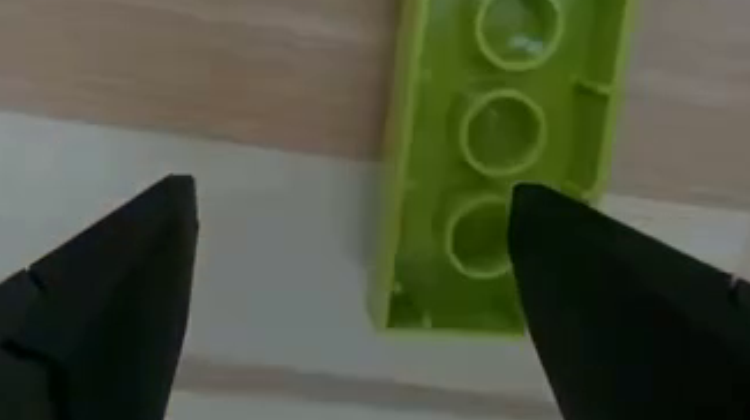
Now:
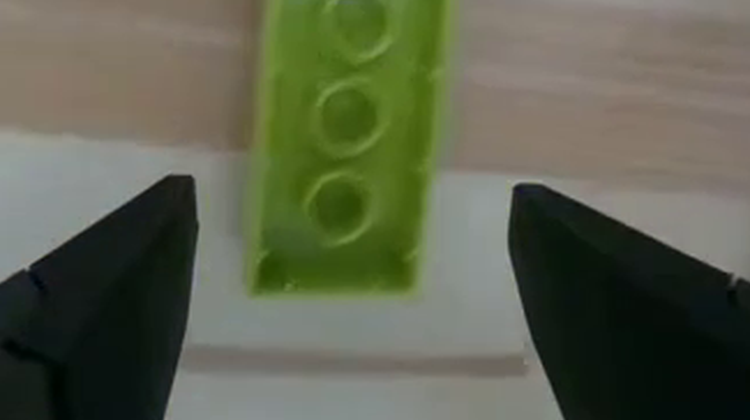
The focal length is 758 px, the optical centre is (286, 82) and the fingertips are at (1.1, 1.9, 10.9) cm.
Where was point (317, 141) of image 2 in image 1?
[465, 157]
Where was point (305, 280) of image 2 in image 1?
[444, 316]
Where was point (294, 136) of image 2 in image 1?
[439, 150]
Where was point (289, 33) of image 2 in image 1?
[438, 34]
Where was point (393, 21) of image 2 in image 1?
[558, 23]
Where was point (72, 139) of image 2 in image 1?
[200, 142]
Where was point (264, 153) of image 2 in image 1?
[403, 168]
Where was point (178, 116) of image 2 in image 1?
[314, 122]
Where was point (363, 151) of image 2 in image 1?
[517, 170]
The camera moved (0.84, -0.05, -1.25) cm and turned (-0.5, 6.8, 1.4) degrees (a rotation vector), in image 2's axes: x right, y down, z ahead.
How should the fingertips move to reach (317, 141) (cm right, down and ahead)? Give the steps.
Match in image 1: (465, 157)
Lens distortion: small
With the camera's turn undone = (465, 157) rotated by (0.5, -6.8, -1.4) degrees = (374, 146)
Shift in x = 374 - 317 = 57 px
Pixels from centre = 374 - 286 = 88 px
Depth = (focal length * move right - pixels from centre * move ahead) / shift = (758 * 0.84 - 88 * (-1.25)) / 57 = (636.72 - (-110)) / 57 = 746.72 / 57 = 13.1 cm
Right of the camera = (x - centre x) * depth / focal length = (317 - 286) * 13.1 / 758 = 0.5 cm
Down from the camera = (y - centre y) * depth / focal length = (141 - 82) * 13.1 / 758 = 1.0 cm
From the fingertips = (right, down, depth) - fingertips = (0.5, 1.0, 13.1) - (1.1, 1.9, 10.9) = (-0.6, -0.9, 2.2) cm
If I closed now, would that point be between the fingertips? no
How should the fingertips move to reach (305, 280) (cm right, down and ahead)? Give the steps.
Match in image 1: (444, 316)
Lens distortion: small
With the camera's turn undone = (444, 316) rotated by (0.5, -6.8, -1.4) degrees = (357, 302)
Shift in x = 357 - 305 = 52 px
Pixels from centre = 357 - 286 = 71 px
Depth = (focal length * move right - pixels from centre * move ahead) / shift = (758 * 0.84 - 71 * (-1.25)) / 52 = (636.72 - (-88.75)) / 52 = 725.47 / 52 = 14.0 cm
Right of the camera = (x - centre x) * depth / focal length = (305 - 286) * 14.0 / 758 = 0.4 cm
Down from the camera = (y - centre y) * depth / focal length = (280 - 82) * 14.0 / 758 = 3.7 cm
From the fingertips = (right, down, depth) - fingertips = (0.4, 3.7, 14.0) - (1.1, 1.9, 10.9) = (-0.7, 1.8, 3.1) cm
If I closed now, would that point be between the fingertips? no
